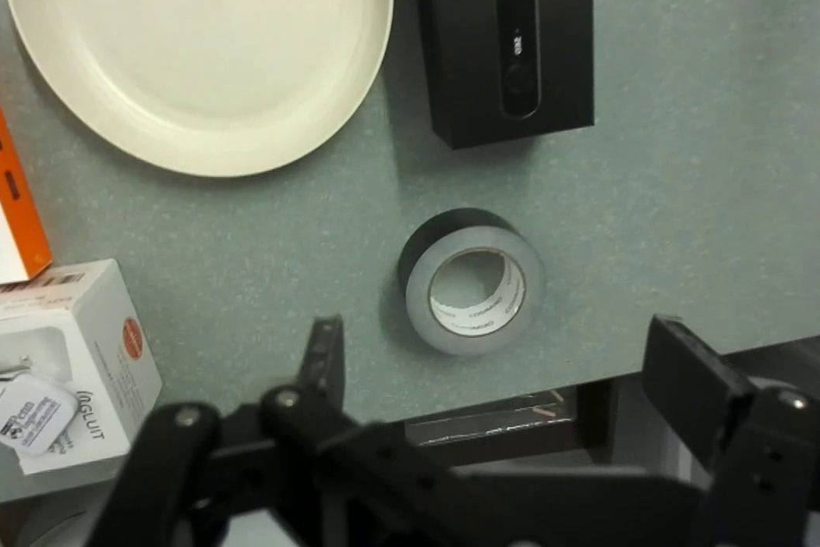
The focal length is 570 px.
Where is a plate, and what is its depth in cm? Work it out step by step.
Pixel: (206, 79)
Edges: (45, 81), (373, 81)
Span in the image = 373 − 45 = 328 px
Physical span ≈ 22.8 cm
Distance from the camera = focal length × physical span / span in the image = 570 × 22.8 / 328 = 39.6 cm
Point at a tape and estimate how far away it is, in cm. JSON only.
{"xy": [479, 321], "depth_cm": 49.8}
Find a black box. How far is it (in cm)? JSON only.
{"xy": [559, 63], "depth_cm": 37.7}
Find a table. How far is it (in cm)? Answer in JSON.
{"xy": [270, 281], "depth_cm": 49.9}
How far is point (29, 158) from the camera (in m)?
0.441
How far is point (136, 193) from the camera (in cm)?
46.0
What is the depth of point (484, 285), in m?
0.518
